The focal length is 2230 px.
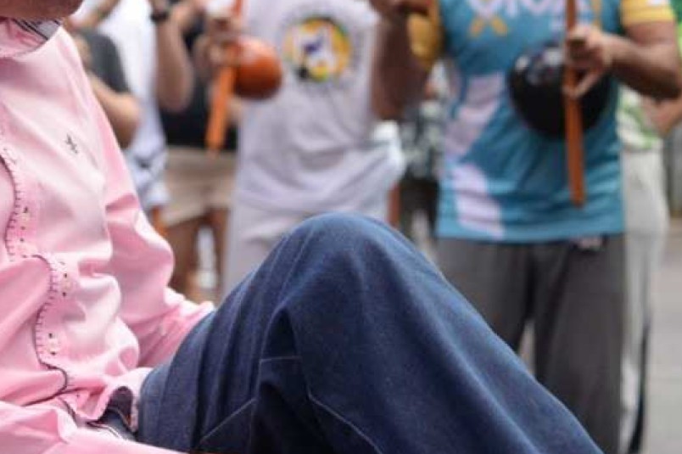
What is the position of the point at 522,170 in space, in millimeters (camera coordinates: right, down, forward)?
(458, -144, 5628)

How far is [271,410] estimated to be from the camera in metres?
2.85

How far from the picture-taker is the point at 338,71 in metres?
6.55

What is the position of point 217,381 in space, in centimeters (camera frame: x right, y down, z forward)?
(-16, 20, 297)

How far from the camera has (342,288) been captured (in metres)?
2.76

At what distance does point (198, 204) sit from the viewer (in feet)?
25.0

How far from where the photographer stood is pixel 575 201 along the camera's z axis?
18.3ft

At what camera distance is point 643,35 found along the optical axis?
5.61m

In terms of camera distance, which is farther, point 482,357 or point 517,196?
point 517,196

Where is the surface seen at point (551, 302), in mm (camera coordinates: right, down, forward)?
(538, 193, 5675)

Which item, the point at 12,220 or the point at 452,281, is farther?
the point at 452,281

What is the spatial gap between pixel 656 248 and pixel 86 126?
4828mm

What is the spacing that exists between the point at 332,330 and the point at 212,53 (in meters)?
3.64

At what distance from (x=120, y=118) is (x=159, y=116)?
124 cm

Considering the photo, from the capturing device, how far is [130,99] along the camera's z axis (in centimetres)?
648

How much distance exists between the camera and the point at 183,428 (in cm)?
299

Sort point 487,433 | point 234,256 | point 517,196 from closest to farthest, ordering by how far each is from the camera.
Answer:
point 487,433
point 517,196
point 234,256

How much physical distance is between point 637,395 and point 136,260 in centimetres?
455

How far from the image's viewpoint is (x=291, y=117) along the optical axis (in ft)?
21.5

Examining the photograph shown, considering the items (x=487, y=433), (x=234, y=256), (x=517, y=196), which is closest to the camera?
(x=487, y=433)

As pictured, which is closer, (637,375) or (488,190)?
(488,190)

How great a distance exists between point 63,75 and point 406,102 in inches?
109

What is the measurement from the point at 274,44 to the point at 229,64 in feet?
1.01
